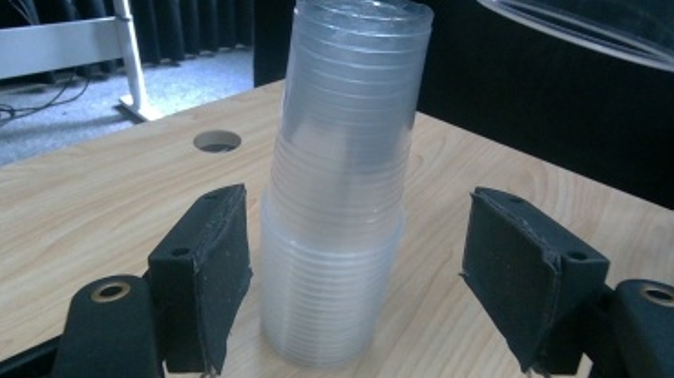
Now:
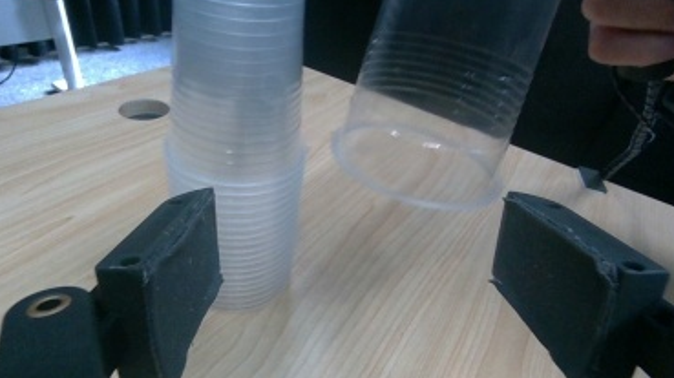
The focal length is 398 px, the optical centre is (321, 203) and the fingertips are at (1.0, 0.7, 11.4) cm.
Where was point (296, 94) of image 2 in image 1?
[405, 147]
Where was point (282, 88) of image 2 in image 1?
[391, 142]
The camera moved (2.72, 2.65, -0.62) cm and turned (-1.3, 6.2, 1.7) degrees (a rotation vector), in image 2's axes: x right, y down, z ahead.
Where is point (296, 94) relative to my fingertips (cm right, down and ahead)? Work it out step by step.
Same point in image 1: (405, 147)
Lens distortion: small
With the camera's turn undone = (405, 147) rotated by (1.3, -6.2, -1.7) degrees = (359, 137)
Parallax in x = 359 − 296 = 63 px
Pixels from centre = 359 − 321 = 38 px
Depth = (focal length × move right − pixels from centre × move ahead) / parallax = (398 × 2.72 − 38 × (-0.62)) / 63 = (1082.56 − (-23.56)) / 63 = 1106.12 / 63 = 17.6 cm
Right of the camera = (x − centre x) × depth / focal length = (296 − 321) × 17.6 / 398 = -1.1 cm
Down from the camera = (y − centre y) × depth / focal length = (94 − 203) × 17.6 / 398 = -4.8 cm
From the fingertips = (right, down, depth) − fingertips = (-1.1, -4.8, 17.6) − (1.0, 0.7, 11.4) = (-2.1, -5.5, 6.2) cm
Would closing now pinch that exact spot? no
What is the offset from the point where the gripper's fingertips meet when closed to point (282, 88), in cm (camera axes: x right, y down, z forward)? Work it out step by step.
Same point in image 1: (391, 142)
Lens distortion: small
With the camera's turn undone = (391, 142) rotated by (1.3, -6.2, -1.7) degrees = (345, 132)
Parallax in x = 345 − 282 = 63 px
Pixels from centre = 345 − 321 = 24 px
Depth = (focal length × move right − pixels from centre × move ahead) / parallax = (398 × 2.72 − 24 × (-0.62)) / 63 = (1082.56 − (-14.88)) / 63 = 1097.44 / 63 = 17.4 cm
Right of the camera = (x − centre x) × depth / focal length = (282 − 321) × 17.4 / 398 = -1.7 cm
Down from the camera = (y − centre y) × depth / focal length = (88 − 203) × 17.4 / 398 = -5.0 cm
From the fingertips = (right, down, depth) − fingertips = (-1.7, -5.0, 17.4) − (1.0, 0.7, 11.4) = (-2.7, -5.7, 6.0) cm
Would closing now pinch that exact spot? no
